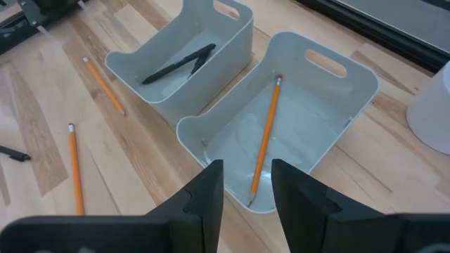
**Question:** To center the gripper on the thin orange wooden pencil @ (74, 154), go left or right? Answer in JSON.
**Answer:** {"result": "left"}

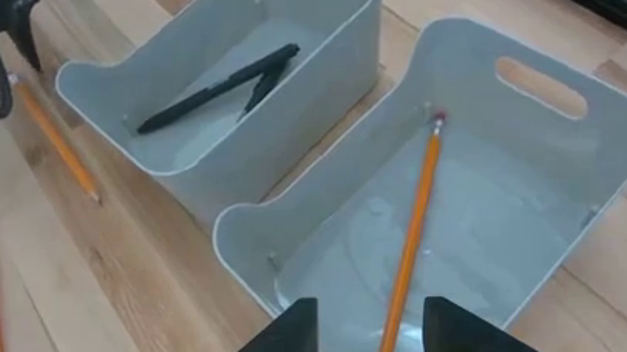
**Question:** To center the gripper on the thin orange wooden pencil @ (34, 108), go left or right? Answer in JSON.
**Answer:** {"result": "left"}

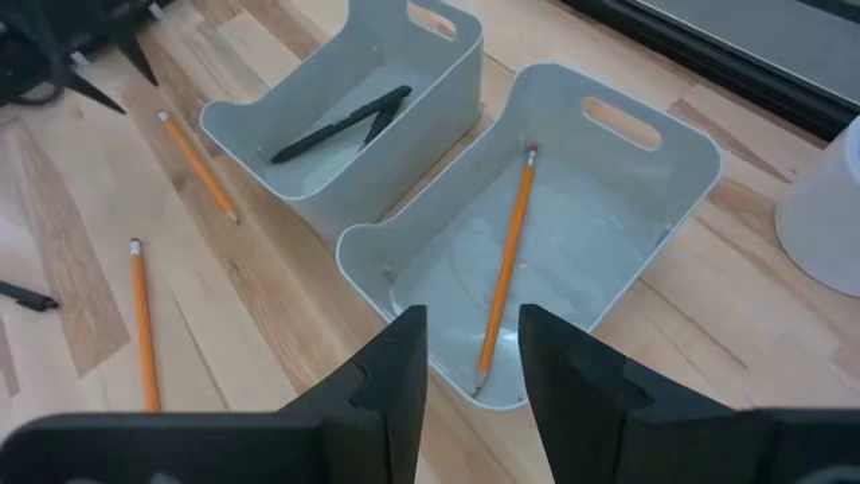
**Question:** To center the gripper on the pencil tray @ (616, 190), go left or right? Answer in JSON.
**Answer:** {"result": "right"}

